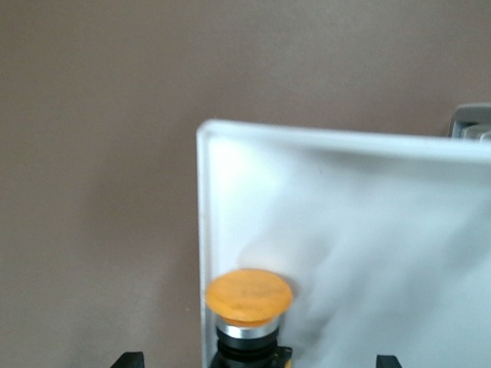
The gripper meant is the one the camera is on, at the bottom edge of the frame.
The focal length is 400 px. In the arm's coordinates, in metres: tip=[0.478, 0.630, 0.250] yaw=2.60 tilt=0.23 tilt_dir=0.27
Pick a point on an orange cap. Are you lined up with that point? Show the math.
Orange cap: at (248, 296)
Spot straight below the gripper: (272, 339)
Error right in the image ≈ -0.010 m
Error up in the image ≈ 0.023 m
Image right, in the arm's axes = (cos(yaw), sin(yaw)) = (cos(2.60), sin(2.60)) = (-0.857, 0.516)
Image up, in the arm's axes = (-sin(yaw), cos(yaw)) = (-0.516, -0.857)
Move = error right × image right + error up × image up = -0.010 × (-0.857, 0.516) + 0.023 × (-0.516, -0.857) = (-0.003, -0.025) m
Goal = tip + move = (0.478, 0.630) + (-0.003, -0.025) = (0.475, 0.605) m
Distance to move = √((-0.003)² + (-0.025)²) = 0.025 m
Lined up (within 0.02 m)? 0.025 ≥ 0.02, so no
